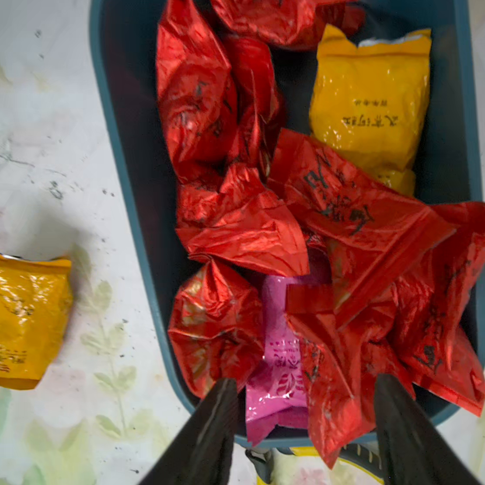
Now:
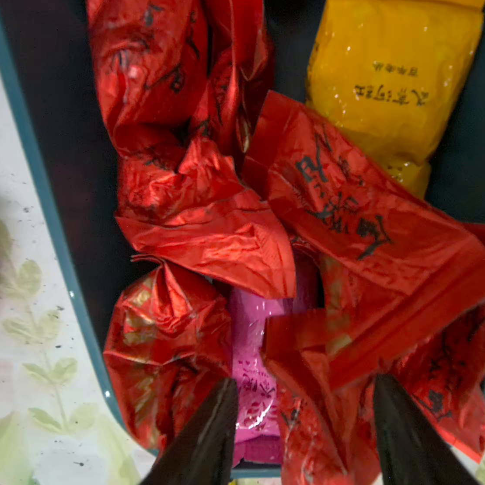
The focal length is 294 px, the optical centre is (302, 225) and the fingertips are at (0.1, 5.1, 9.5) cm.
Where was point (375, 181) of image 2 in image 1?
[363, 183]
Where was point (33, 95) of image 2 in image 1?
[127, 147]
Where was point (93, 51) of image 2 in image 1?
[161, 115]
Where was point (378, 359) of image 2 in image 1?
[367, 300]
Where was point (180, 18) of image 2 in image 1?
[219, 87]
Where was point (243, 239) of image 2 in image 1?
[268, 233]
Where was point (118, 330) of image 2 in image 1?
[178, 314]
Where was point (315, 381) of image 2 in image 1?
[327, 331]
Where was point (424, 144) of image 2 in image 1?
[402, 155]
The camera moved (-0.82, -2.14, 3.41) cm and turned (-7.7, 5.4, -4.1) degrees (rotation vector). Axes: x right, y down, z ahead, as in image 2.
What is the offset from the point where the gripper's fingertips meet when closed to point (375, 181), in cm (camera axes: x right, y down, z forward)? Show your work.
In image 1: (363, 183)
Lens distortion: small
With the camera's turn undone = (363, 183) rotated by (7.7, -5.4, 4.1) degrees = (340, 146)
Shift in x = 340 - 375 = -35 px
Pixels from centre = 340 - 302 = 38 px
Depth = (focal length · move right - pixels from centre · move ahead) / shift = (294 · (-0.82) - 38 · 3.41) / (-35) = (-241.08 - 129.58) / (-35) = -370.66 / (-35) = 10.6 cm
Right of the camera = (x - centre x) · depth / focal length = (375 - 302) · 10.6 / 294 = 2.6 cm
Down from the camera = (y - centre y) · depth / focal length = (181 - 225) · 10.6 / 294 = -1.6 cm
Offset = (right, down, depth) - fingertips = (2.6, -1.6, 10.6) - (0.1, 5.1, 9.5) = (2.5, -6.7, 1.1) cm
Between the fingers? no
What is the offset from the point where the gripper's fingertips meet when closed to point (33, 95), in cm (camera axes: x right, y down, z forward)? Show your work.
In image 1: (127, 147)
Lens distortion: small
With the camera's turn undone = (127, 147) rotated by (7.7, -5.4, 4.1) degrees = (85, 81)
Shift in x = 85 - 33 = 52 px
Pixels from centre = 85 - 302 = -217 px
Depth = (focal length · move right - pixels from centre · move ahead) / shift = (294 · (-0.82) - (-217) · 3.41) / 52 = (-241.08 - (-739.97)) / 52 = 498.89 / 52 = 9.6 cm
Right of the camera ≈ -8.8 cm
Down from the camera ≈ -3.9 cm
Offset = (right, down, depth) - fingertips = (-8.8, -3.9, 9.6) - (0.1, 5.1, 9.5) = (-8.9, -9.0, 0.1) cm
Between the fingers? no
